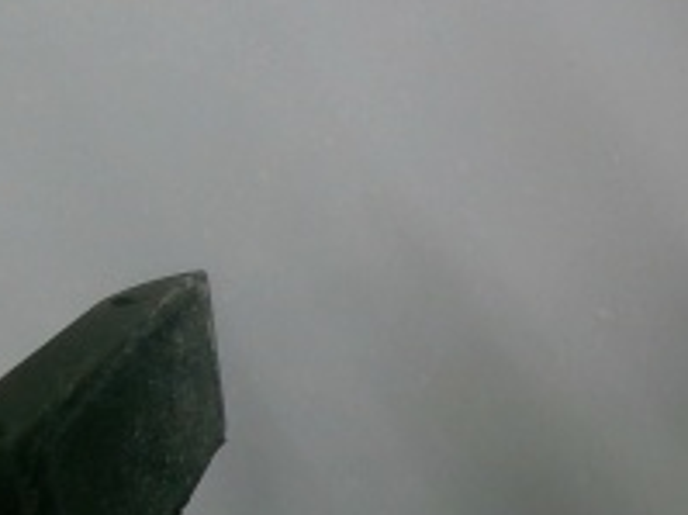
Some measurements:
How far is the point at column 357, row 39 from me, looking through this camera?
about 14.0cm
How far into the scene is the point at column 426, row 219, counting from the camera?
about 13.1cm
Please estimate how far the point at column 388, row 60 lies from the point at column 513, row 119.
about 2.5cm
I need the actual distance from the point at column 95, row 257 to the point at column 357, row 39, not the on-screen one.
about 6.1cm
